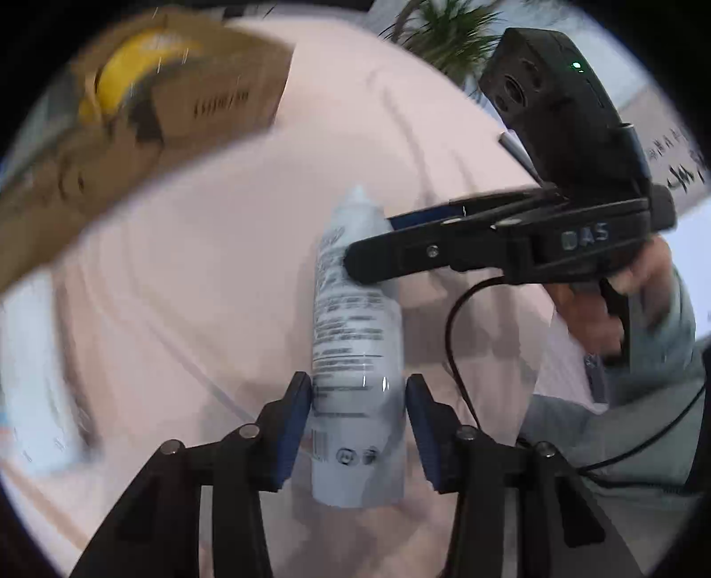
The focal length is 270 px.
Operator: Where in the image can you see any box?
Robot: 200,102
